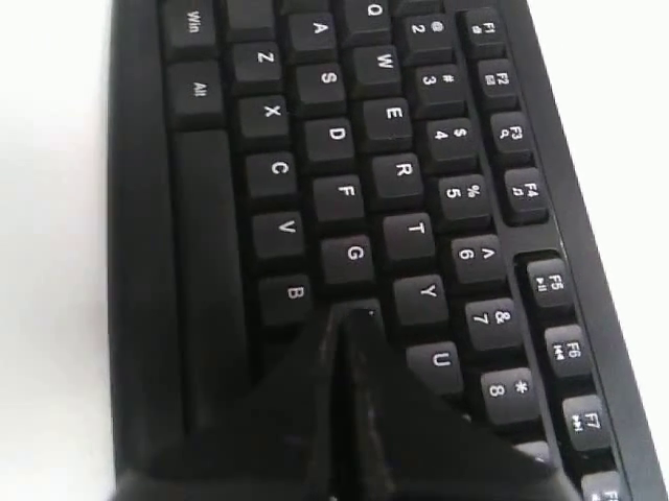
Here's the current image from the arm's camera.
(1) How far do I shift left or right to line up with the keyboard located at x=347, y=156?
Solution: right by 0.3 cm
(2) Say whether I should move up or down, in my camera's view, to point at the keyboard located at x=347, y=156.
Solution: up
(3) Teleop check — nudging the hand 11 cm forward, would it still be short of the keyboard located at x=347, y=156? Write 1 for yes and 0 for no.
Solution: 0
